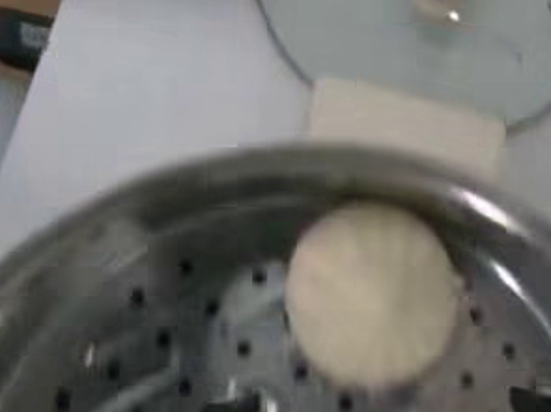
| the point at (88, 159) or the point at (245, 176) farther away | the point at (88, 159) |
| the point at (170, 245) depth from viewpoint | 28.5 cm |
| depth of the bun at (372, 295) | 23.9 cm |
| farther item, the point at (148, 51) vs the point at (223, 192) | the point at (148, 51) |
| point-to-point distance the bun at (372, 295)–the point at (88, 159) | 28.0 cm |
